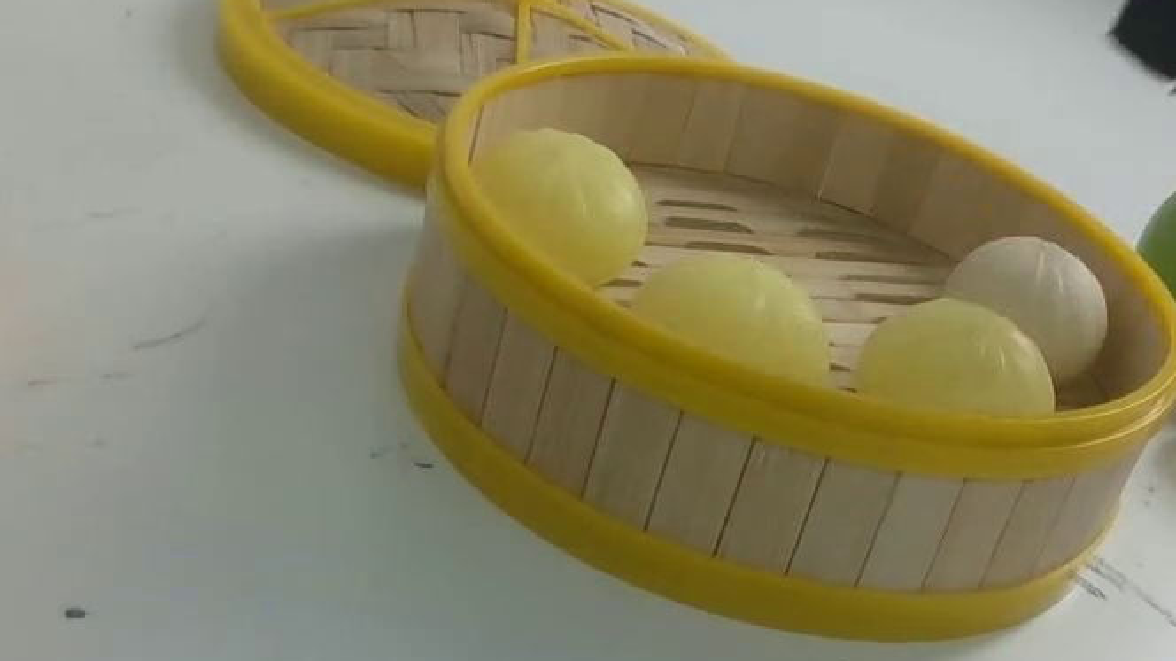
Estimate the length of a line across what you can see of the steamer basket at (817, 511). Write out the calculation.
Physical span ≈ 19.9 cm
Edges: (422, 234), (1131, 470)
Apparent span = √((1131 − 422)² + (470 − 234)²) = 747 px
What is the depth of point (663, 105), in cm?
53.6
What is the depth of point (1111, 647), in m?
0.436
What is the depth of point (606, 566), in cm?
40.4
